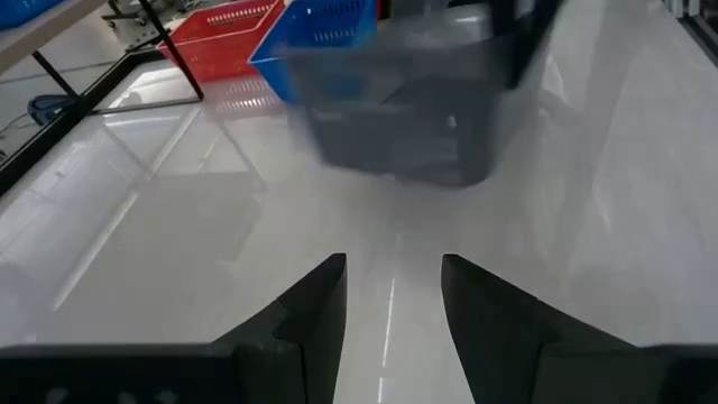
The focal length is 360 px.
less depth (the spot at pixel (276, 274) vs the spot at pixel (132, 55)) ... spot at pixel (276, 274)
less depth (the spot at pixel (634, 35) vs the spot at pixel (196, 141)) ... spot at pixel (634, 35)
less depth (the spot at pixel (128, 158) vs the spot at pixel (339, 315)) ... spot at pixel (339, 315)
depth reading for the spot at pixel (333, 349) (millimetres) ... 83
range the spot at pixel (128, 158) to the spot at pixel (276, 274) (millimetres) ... 279
